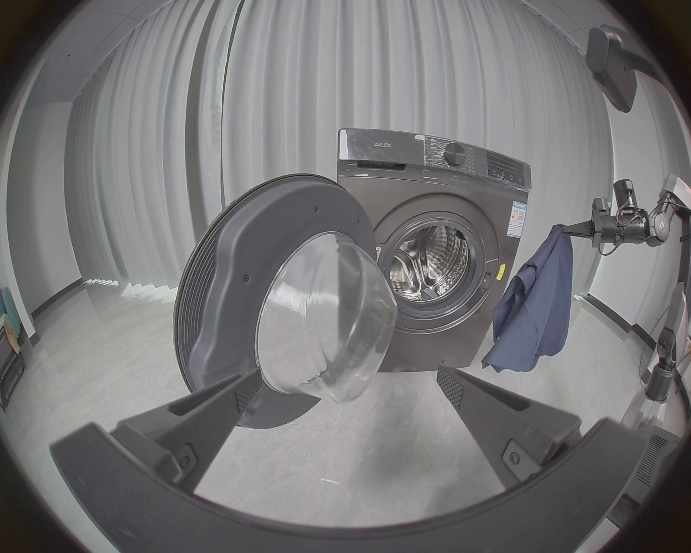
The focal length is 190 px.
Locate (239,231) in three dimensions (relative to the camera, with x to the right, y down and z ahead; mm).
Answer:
(-101, -42, 162)

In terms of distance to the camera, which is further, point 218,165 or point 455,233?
point 218,165

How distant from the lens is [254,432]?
1.527 feet

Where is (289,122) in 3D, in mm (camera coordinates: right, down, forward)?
(-296, -821, 806)

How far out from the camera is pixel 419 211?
47.4 cm

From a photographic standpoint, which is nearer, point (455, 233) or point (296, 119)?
point (455, 233)

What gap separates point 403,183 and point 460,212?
189 mm

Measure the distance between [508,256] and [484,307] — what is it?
0.653ft

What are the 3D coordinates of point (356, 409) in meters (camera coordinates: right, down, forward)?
(0.042, 0.479, 0.583)

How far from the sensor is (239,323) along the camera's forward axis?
181 millimetres

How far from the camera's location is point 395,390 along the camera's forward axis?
25.78 inches

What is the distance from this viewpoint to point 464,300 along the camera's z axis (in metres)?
0.570

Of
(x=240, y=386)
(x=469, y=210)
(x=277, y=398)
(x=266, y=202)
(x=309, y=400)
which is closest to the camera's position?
(x=240, y=386)

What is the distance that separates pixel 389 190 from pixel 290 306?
387 mm

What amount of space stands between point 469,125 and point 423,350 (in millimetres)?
1241

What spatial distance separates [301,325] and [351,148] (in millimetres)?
421

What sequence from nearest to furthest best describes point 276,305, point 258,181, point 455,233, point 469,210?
point 276,305, point 469,210, point 455,233, point 258,181

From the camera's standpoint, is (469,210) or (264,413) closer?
(264,413)

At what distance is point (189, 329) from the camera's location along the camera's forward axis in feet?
0.495

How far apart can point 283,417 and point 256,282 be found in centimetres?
24.7

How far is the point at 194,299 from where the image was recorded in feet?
0.502

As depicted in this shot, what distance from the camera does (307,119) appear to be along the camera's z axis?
2.642ft

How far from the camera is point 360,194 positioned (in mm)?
457
